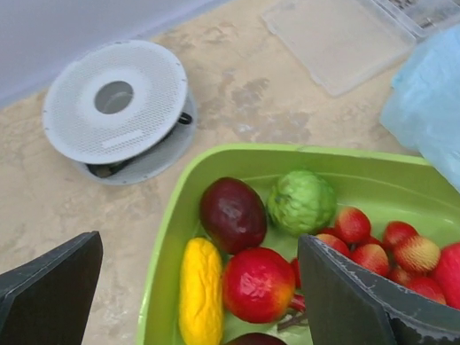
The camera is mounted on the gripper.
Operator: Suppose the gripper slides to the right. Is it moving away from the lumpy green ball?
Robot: No
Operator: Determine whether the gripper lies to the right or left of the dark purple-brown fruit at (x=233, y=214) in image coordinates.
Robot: Left
